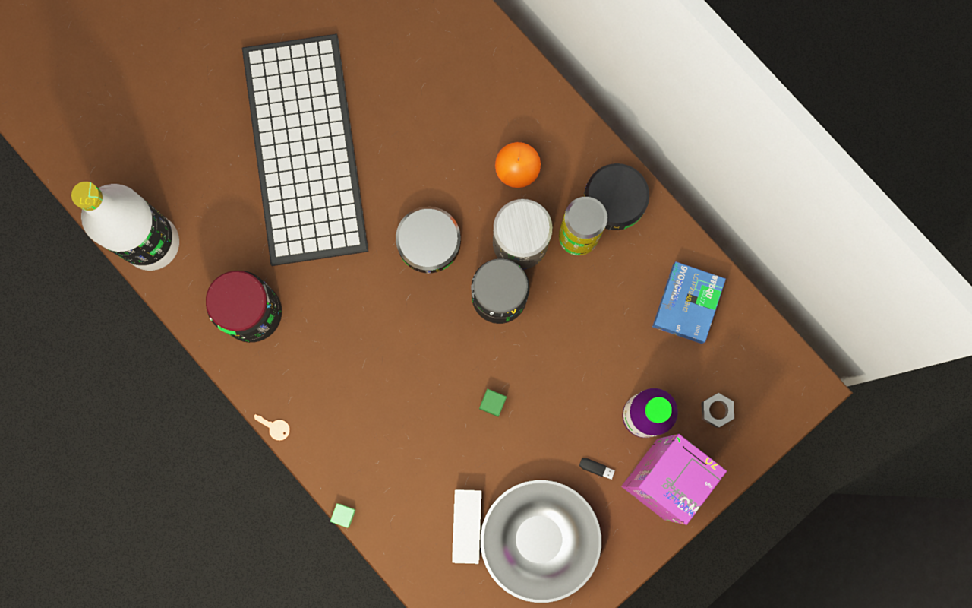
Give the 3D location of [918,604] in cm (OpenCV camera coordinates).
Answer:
(48.9, 34.0, 151.4)

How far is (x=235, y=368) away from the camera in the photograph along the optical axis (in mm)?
1764

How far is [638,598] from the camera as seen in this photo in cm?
235.9

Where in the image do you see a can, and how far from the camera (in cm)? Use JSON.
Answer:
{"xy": [582, 226], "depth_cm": 165.5}

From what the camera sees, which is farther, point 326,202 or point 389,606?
point 389,606

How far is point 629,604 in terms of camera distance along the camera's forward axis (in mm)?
2358

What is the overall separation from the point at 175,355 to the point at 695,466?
1175 millimetres

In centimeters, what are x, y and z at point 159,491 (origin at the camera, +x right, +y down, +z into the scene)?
(-58.0, 33.3, 237.9)

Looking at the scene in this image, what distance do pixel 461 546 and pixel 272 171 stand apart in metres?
0.55

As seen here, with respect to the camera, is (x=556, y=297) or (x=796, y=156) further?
(x=556, y=297)

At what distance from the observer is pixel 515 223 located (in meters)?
1.68

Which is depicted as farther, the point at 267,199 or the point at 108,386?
the point at 108,386

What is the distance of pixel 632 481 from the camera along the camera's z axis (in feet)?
5.46

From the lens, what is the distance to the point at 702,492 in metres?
1.55

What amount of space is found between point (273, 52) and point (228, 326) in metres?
0.40

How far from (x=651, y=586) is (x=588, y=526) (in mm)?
701

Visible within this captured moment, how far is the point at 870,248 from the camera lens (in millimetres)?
1462

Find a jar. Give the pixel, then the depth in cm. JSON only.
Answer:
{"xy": [243, 306], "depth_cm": 165.2}

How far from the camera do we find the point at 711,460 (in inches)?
61.39
